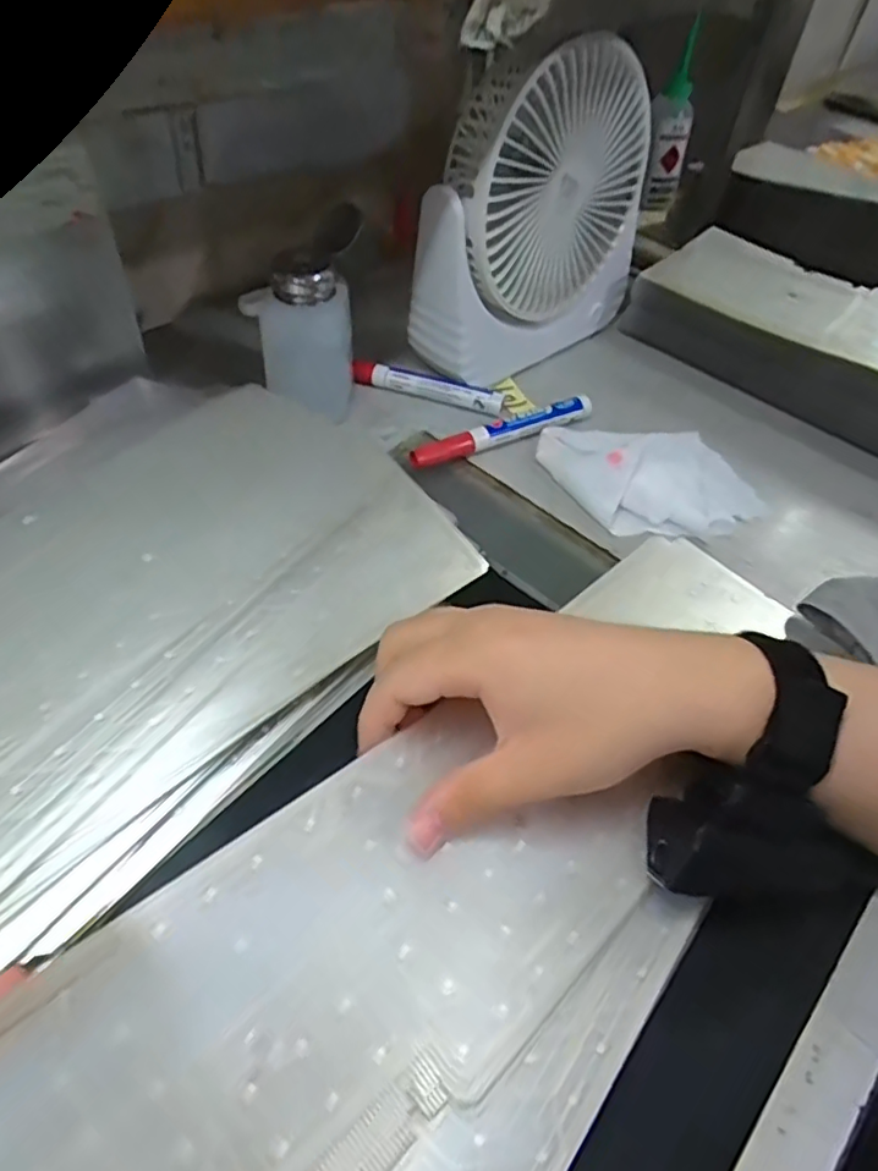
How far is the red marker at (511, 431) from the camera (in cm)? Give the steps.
Edge pixels: (409, 462), (591, 405)
Actual span across the view ≈ 12.9 cm
Apparent span = sqrt((591 - 409)^2 + (462 - 405)^2) = 191 px
Focal length ≈ 700 px
Depth = focal length * actual span / apparent span = 700 * 12.9 / 191 = 47.3 cm
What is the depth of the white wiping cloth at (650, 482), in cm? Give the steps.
Edge pixels: (552, 479), (752, 488)
Actual span across the view ≈ 13.0 cm
Apparent span = sqrt((752 - 552)^2 + (488 - 479)^2) = 200 px
Depth = focal length * actual span / apparent span = 700 * 13.0 / 200 = 45.5 cm
